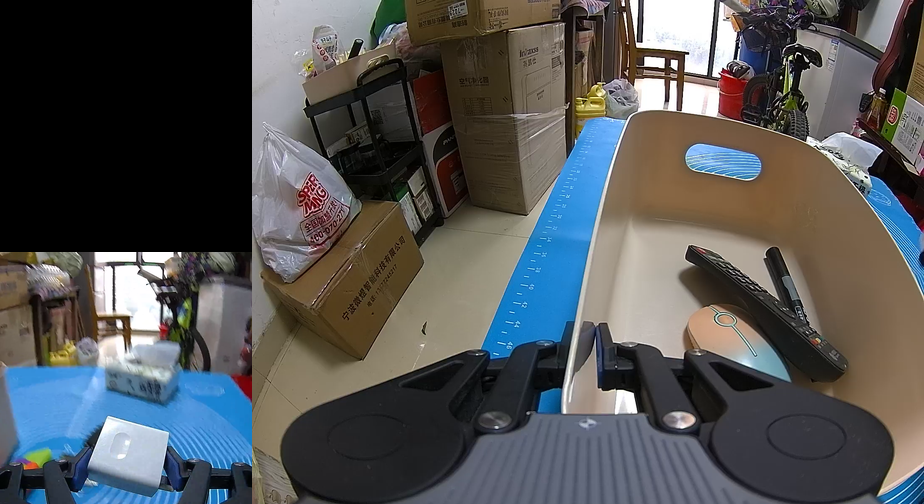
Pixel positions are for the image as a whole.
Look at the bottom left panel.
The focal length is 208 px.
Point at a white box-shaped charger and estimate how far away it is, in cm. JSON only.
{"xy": [129, 456], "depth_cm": 11.5}
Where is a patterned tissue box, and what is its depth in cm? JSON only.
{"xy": [143, 381], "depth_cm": 37.4}
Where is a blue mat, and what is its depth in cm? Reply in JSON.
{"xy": [212, 420], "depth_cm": 33.1}
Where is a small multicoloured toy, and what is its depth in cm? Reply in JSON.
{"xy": [36, 457], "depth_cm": 23.3}
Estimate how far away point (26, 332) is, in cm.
102.5
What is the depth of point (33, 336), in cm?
110.0
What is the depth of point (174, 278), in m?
1.039
